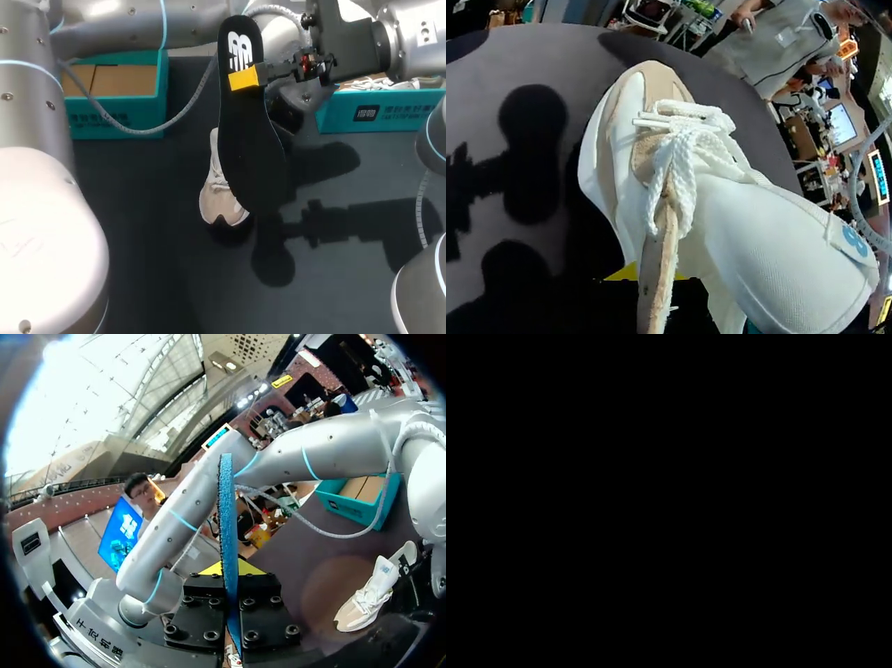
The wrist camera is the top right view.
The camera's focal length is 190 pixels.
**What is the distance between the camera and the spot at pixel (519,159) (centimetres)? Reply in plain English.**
Seen from the camera, the spot at pixel (519,159) lies at a depth of 15.0 centimetres.

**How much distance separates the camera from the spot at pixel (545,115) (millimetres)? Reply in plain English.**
Seen from the camera, the spot at pixel (545,115) lies at a depth of 185 millimetres.

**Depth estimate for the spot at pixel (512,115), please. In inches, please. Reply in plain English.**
The spot at pixel (512,115) sits 6.3 inches from the camera.

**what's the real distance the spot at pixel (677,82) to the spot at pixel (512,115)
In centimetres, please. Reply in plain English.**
The spot at pixel (677,82) and the spot at pixel (512,115) sit about 18.9 centimetres from each other.

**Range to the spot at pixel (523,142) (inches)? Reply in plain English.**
The z-distance from the camera to the spot at pixel (523,142) is 6.3 inches.

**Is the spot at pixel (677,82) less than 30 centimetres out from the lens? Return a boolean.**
True

